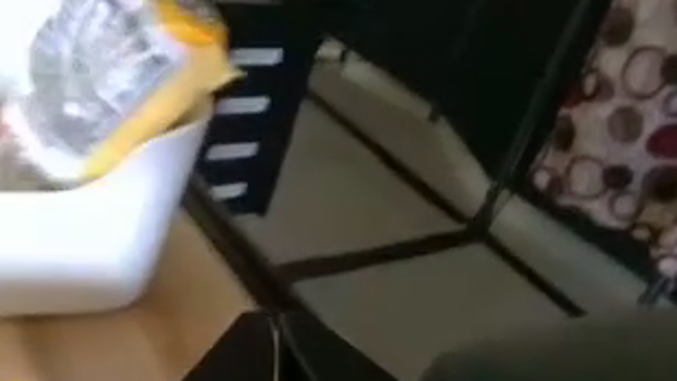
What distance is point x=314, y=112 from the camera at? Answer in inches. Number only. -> 106.6
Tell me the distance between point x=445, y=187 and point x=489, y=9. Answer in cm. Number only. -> 61.0
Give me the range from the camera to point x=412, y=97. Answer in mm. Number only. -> 2870
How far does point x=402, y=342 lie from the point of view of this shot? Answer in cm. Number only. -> 169.0
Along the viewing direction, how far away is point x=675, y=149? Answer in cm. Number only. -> 204.6
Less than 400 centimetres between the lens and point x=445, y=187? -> yes
